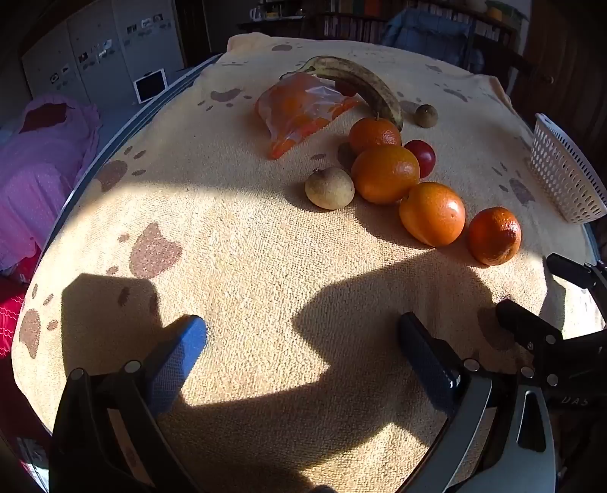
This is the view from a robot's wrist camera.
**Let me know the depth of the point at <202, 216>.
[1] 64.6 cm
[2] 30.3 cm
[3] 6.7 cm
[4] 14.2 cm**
[4] 14.2 cm

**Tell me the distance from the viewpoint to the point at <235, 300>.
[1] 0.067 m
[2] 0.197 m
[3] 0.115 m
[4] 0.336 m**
[3] 0.115 m

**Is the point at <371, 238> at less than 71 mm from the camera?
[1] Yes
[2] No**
[2] No

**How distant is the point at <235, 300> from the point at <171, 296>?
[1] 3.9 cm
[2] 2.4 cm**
[1] 3.9 cm

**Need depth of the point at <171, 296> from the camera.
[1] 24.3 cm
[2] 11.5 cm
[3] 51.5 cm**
[2] 11.5 cm

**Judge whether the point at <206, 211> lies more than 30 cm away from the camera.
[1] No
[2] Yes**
[1] No

